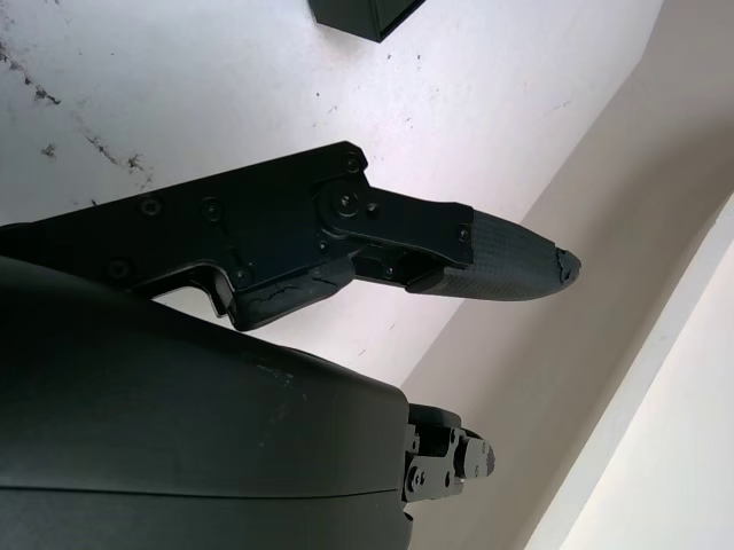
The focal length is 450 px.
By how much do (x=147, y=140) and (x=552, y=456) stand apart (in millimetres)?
511

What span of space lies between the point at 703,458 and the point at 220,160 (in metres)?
0.634

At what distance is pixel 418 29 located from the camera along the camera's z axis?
21.9 cm

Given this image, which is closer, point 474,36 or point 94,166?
point 94,166

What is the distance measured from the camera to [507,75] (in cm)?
32.6

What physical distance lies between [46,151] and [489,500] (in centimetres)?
51.6

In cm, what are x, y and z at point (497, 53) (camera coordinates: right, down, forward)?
(8.0, -14.8, 29.7)

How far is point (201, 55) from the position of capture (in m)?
0.143

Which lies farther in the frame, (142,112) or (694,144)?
(694,144)

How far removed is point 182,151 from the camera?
153 millimetres

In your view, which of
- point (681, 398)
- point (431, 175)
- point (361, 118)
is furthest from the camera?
point (681, 398)

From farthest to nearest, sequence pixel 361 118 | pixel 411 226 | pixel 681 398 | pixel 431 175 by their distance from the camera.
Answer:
pixel 681 398, pixel 431 175, pixel 361 118, pixel 411 226

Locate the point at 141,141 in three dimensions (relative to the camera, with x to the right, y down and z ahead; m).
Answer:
(-0.074, -0.042, 0.141)

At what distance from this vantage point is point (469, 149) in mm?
335

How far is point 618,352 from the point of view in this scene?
1.806 feet

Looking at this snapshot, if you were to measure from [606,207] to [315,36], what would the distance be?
610 millimetres

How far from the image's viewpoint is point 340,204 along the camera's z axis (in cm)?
8.8

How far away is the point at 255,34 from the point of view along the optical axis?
15.4 cm

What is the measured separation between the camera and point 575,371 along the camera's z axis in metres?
0.550

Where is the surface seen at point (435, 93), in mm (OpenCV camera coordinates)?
(34, -106, 261)

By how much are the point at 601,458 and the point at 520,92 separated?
0.343 m

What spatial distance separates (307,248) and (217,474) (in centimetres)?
4.0

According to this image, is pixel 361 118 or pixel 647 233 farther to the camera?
pixel 647 233
